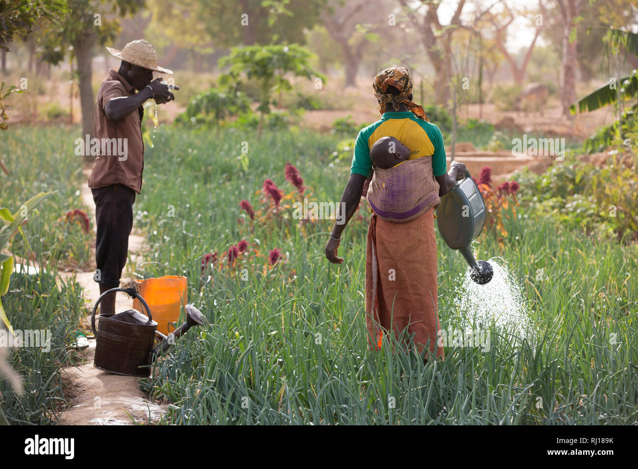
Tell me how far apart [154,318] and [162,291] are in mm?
171

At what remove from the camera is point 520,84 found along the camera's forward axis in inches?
1177

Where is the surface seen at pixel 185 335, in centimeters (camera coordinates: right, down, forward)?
(-74, 56, 340)

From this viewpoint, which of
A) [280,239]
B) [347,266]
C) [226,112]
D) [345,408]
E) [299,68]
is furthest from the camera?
[226,112]

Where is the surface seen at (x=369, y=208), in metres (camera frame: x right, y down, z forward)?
(0.24, -0.13, 2.93)

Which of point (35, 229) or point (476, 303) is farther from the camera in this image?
point (35, 229)

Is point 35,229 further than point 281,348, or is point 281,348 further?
point 35,229

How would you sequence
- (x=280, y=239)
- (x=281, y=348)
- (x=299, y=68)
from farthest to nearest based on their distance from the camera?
(x=299, y=68) → (x=280, y=239) → (x=281, y=348)

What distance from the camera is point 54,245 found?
5.25 m

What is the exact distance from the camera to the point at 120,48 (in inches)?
1379

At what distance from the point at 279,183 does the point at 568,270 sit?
384 centimetres

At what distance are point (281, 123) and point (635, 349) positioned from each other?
1232 cm

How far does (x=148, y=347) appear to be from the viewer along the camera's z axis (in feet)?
10.5

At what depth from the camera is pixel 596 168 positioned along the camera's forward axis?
7.32 meters

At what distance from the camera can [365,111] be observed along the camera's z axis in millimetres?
21203

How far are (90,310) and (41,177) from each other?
4578mm

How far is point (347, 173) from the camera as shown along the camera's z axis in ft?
28.9

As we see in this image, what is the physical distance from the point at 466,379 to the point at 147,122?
1630 centimetres

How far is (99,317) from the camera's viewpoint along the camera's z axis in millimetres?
3152

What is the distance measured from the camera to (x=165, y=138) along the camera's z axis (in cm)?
1068

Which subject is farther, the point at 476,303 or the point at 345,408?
the point at 476,303

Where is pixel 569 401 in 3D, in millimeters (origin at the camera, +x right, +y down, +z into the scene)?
(1000, 667, 2447)
